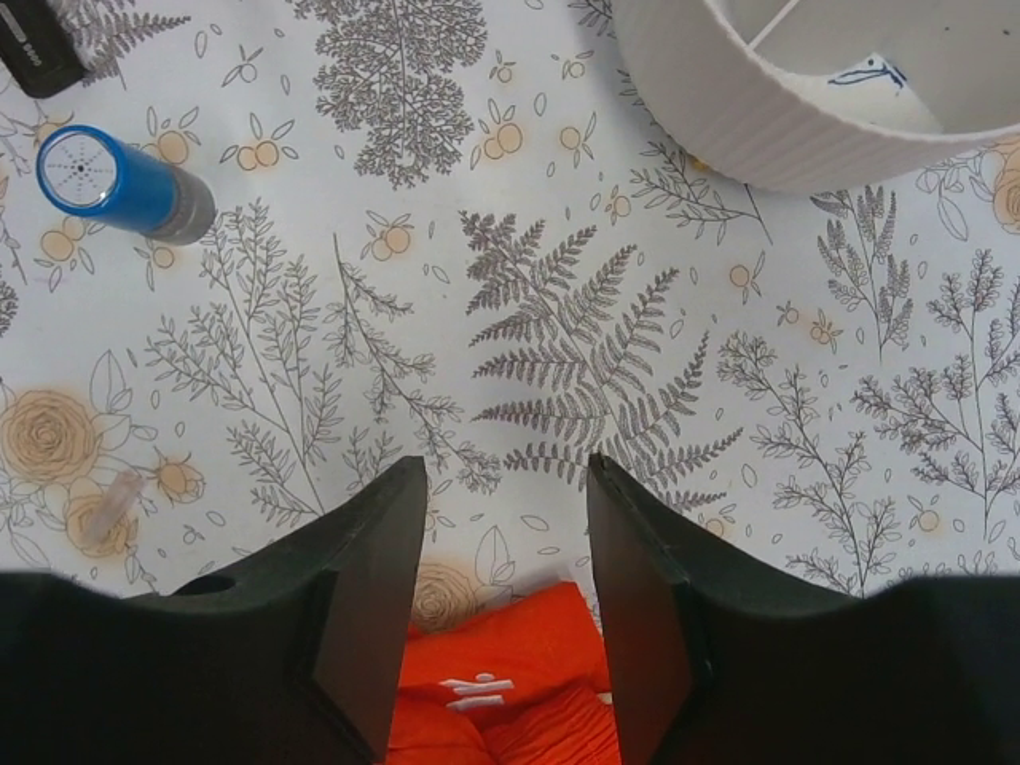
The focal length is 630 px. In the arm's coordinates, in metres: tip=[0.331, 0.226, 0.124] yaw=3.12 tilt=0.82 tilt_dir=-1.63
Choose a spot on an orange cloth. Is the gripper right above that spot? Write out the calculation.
Orange cloth: pixel (498, 689)
Where the gripper would land: (496, 421)
Offset right in the picture ≈ 0.001 m
Offset up in the picture ≈ -0.111 m
Picture right, in the arm's axes = (cos(yaw), sin(yaw)) = (cos(3.12), sin(3.12)) = (-1.000, 0.022)
Picture up, in the arm's axes = (-sin(yaw), cos(yaw)) = (-0.022, -1.000)
Move = offset right × picture right + offset up × picture up = 0.001 × (-1.000, 0.022) + (-0.111) × (-0.022, -1.000) = (0.001, 0.111) m
Target = tip + move = (0.331, 0.226) + (0.001, 0.111) = (0.332, 0.337) m
Distance to move = √(0.001² + 0.111²) = 0.111 m
Lined up (within 0.02 m)? 0.111 ≥ 0.02, so no
